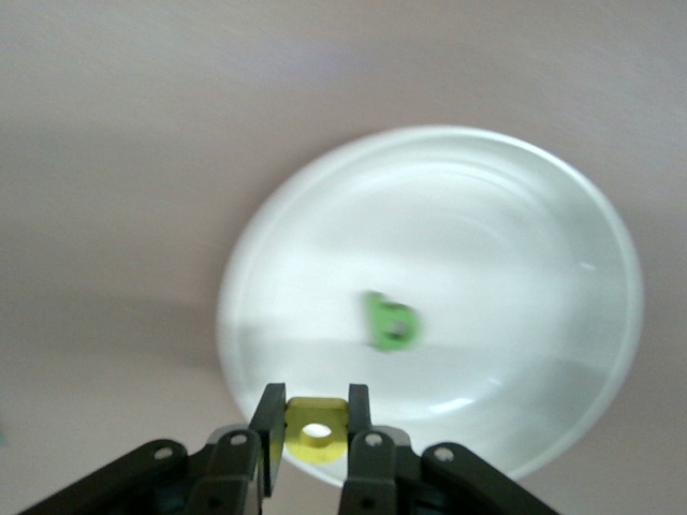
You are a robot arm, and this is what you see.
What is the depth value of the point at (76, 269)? Estimated at 0.215 metres.
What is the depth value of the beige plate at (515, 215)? Estimated at 0.206 metres.
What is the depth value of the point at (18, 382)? Estimated at 0.235 metres.
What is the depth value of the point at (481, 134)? Estimated at 0.179 metres.
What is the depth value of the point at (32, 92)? Estimated at 0.189 metres.
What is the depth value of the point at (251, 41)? Estimated at 0.185 metres.
